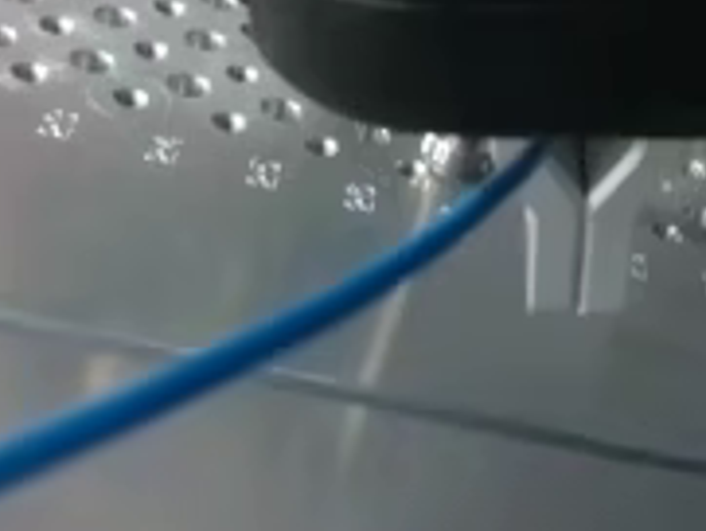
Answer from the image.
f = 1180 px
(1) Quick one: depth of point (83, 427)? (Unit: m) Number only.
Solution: 0.180
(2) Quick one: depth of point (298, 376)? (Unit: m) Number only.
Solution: 0.201
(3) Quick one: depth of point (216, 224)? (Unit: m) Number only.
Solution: 0.226
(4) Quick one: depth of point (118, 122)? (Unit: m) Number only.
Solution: 0.243
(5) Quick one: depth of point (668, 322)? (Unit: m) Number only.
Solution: 0.236
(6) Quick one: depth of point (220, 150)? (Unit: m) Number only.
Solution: 0.244
